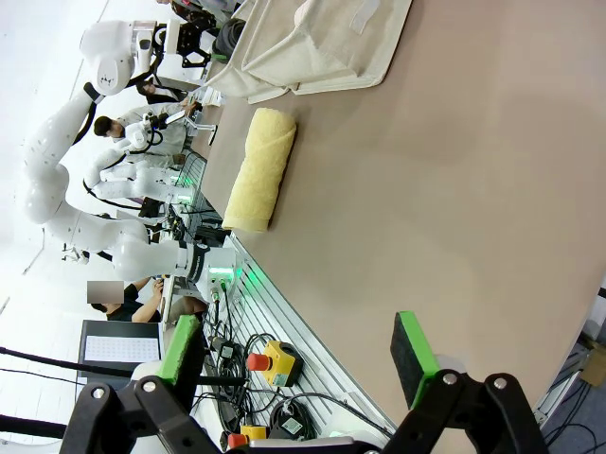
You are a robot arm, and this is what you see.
Q: Am I right that point (76, 322) is closer to the camera than point (473, 200), or not? Reply YES or NO.
A: NO.
Q: Depth comparison between point (369, 254) and point (230, 61): which is farther?
A: Given point (369, 254) and point (230, 61), the farther one from the lens is point (230, 61).
Q: How far from the camera would you say point (25, 116) is?
A: The camera is separated from point (25, 116) by 3.755 metres.
Q: Point (269, 300) — depth?
A: The camera depth at point (269, 300) is 0.875 metres.
Q: Between point (369, 254) and point (230, 61), how far is it?
A: Point (230, 61) and point (369, 254) sit about 0.463 metres from each other.
Q: is point (16, 294) further away than 2 metres from cam
Reply YES or NO.
A: YES.
Q: From point (269, 300), how far is point (16, 294)?
A: Between point (269, 300) and point (16, 294), the distance is 4.719 metres.
